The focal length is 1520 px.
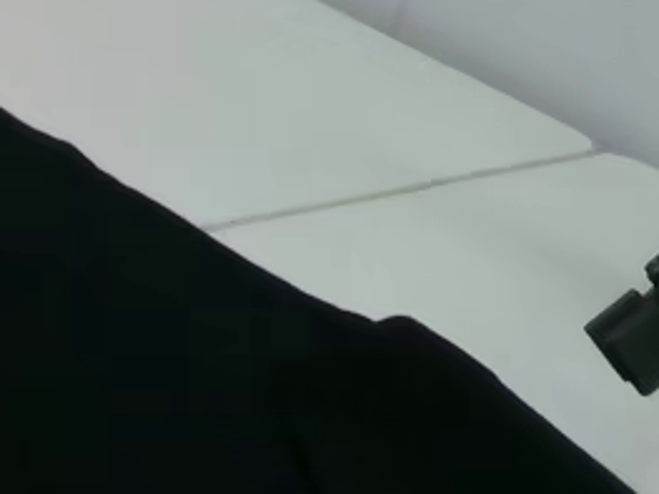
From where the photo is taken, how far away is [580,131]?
946 millimetres

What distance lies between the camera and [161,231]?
1.901 feet

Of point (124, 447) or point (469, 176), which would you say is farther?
point (469, 176)

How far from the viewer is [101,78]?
0.74 m

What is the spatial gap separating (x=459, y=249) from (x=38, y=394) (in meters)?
0.27

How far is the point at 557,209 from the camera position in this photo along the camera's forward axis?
0.78 metres

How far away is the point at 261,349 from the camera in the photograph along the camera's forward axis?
0.52 meters

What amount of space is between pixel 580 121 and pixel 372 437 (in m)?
0.51

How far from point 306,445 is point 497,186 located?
346 millimetres

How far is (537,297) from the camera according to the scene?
659mm

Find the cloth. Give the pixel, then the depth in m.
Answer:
(412, 452), 0.477 m

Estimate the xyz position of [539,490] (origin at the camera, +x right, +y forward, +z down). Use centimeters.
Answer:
(6.6, 47.6, 7.6)

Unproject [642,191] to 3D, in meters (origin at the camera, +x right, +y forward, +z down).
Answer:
(0.179, 0.864, -0.031)

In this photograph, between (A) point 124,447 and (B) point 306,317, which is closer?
(A) point 124,447

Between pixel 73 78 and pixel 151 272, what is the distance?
0.679ft

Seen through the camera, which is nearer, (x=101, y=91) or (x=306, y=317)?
(x=306, y=317)

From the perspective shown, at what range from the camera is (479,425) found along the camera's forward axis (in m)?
0.50

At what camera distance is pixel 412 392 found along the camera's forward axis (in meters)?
0.51
